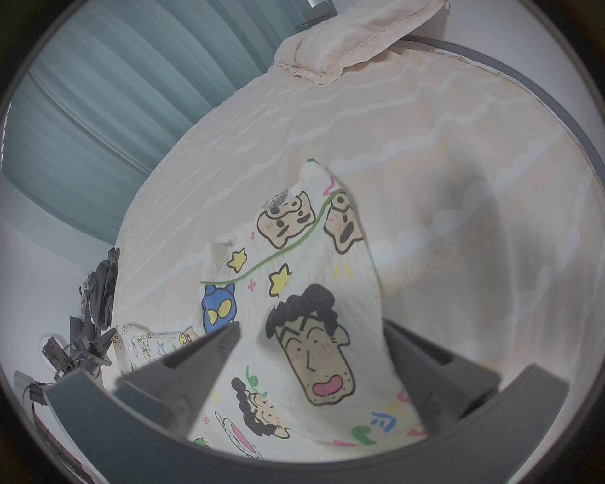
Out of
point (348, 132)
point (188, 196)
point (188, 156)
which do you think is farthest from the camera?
point (188, 156)

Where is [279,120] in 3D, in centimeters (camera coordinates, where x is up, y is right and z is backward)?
(18.9, -3.5, -21.6)

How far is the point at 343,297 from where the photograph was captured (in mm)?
80

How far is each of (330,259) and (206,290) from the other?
4.15 inches

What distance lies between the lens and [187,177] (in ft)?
1.04

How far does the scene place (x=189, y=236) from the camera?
20.4 centimetres

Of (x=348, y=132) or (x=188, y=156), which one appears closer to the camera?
(x=348, y=132)

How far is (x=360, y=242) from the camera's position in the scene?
0.285ft

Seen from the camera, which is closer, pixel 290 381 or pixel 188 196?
pixel 290 381

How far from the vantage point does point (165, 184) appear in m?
0.42

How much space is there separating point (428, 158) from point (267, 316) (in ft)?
0.56

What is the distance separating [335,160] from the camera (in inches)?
5.37

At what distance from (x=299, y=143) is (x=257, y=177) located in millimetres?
62

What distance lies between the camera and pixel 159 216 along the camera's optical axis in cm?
32.0

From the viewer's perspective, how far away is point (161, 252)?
23.9 cm

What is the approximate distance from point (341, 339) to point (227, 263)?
0.11m

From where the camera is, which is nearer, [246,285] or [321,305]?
[321,305]

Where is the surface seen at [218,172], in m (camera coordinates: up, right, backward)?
(0.113, -0.136, -0.236)

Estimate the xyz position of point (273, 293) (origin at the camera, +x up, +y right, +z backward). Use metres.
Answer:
(-0.034, -0.019, -0.105)

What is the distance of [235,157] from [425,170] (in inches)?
9.91

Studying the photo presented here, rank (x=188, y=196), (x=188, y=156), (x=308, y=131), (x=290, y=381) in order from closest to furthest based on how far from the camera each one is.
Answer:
1. (x=290, y=381)
2. (x=308, y=131)
3. (x=188, y=196)
4. (x=188, y=156)

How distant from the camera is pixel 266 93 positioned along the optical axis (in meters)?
0.33

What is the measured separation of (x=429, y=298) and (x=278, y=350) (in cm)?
9.4
